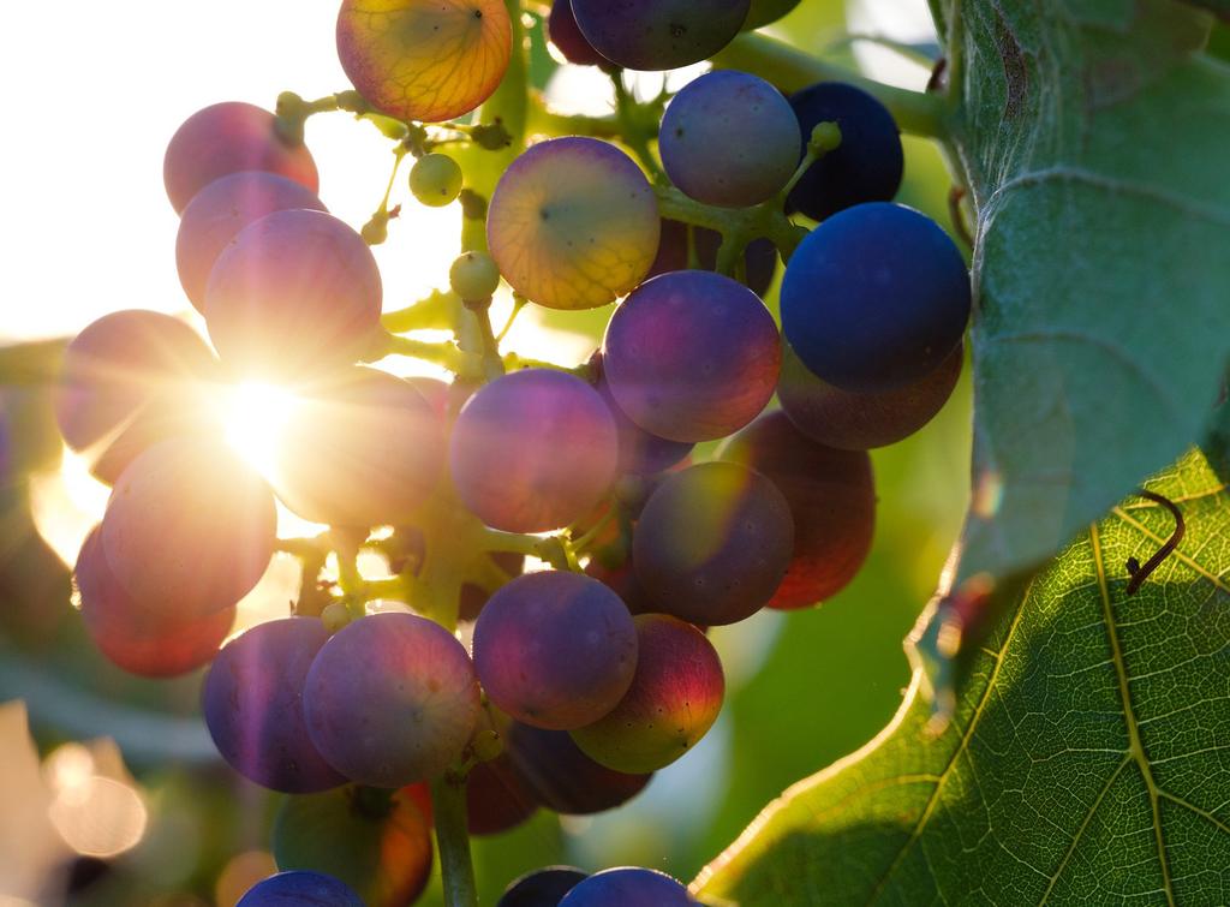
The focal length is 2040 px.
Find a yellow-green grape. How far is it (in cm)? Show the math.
Location: (573, 224)
Edges: (526, 298), (619, 150)
Size in the image = √((619 − 526)² + (298 − 150)²) = 175 px
Actual size ≈ 1.3 cm
Distance = focal length × actual size / size in the image = 2040 × 1.3 / 175 = 15.2 cm
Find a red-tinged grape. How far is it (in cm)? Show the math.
Location: (813, 506)
Edges: (778, 410), (842, 588)
Size in the image = √((842 − 778)² + (588 − 410)²) = 189 px
Actual size ≈ 1.6 cm
Distance = focal length × actual size / size in the image = 2040 × 1.6 / 189 = 17.3 cm
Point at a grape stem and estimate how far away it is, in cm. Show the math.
Location: (817, 70)
Edges: (728, 46), (947, 119)
Size in the image = √((947 − 728)² + (119 − 46)²) = 231 px
Actual size ≈ 2.0 cm
Distance = focal length × actual size / size in the image = 2040 × 2.0 / 231 = 17.7 cm
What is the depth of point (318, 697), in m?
0.149
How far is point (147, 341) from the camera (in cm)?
17.2
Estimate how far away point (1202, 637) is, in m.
0.160
